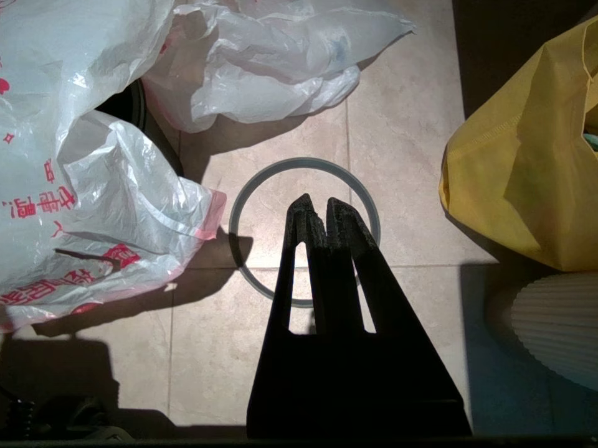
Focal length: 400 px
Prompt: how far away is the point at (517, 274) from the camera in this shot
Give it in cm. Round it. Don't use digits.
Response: Sixty-three centimetres.

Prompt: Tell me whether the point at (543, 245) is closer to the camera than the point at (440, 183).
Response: Yes.

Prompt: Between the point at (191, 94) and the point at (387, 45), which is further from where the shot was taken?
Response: The point at (387, 45).

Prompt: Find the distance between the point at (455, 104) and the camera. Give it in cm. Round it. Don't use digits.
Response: Sixty-eight centimetres.

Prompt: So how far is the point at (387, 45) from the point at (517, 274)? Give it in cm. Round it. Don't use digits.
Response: Forty-three centimetres.

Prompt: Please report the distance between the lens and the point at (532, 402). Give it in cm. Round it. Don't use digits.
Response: Fifty-nine centimetres.

